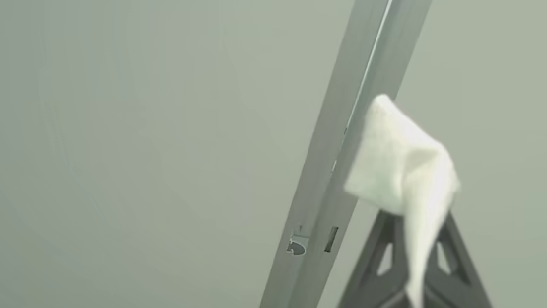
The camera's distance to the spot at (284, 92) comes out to 49.1 centimeters.
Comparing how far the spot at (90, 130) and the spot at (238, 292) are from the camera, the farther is the spot at (238, 292).
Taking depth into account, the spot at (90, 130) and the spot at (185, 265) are 16.9 centimeters apart.
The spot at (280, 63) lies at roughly 48.0 centimeters from the camera.
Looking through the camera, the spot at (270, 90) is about 48.9 centimeters away.
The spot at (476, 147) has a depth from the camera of 53.2 centimeters.
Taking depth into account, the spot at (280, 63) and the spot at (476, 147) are 24.4 centimeters apart.
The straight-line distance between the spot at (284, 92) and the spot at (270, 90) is 1.3 centimeters.
